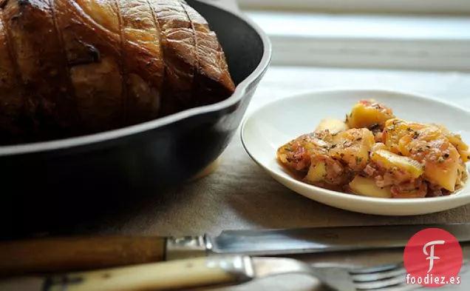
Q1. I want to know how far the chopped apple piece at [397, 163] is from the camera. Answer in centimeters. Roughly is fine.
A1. ~53 cm.

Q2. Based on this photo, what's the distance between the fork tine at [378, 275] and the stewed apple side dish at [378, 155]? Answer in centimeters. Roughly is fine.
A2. ~8 cm.

